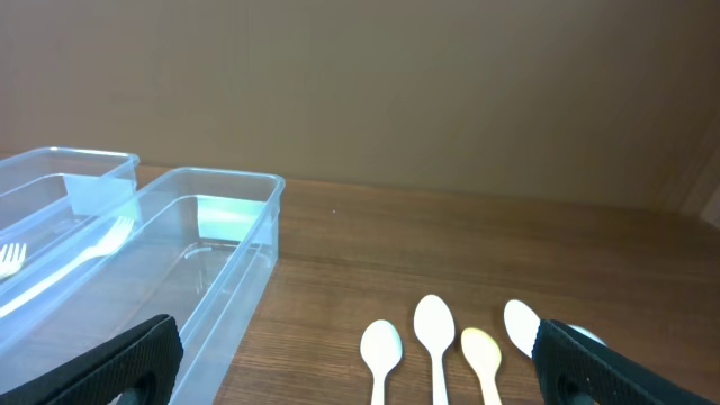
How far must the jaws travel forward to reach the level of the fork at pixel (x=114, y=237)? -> ~216 millimeters
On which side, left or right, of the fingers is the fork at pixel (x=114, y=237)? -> left
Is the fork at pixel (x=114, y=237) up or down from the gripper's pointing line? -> down
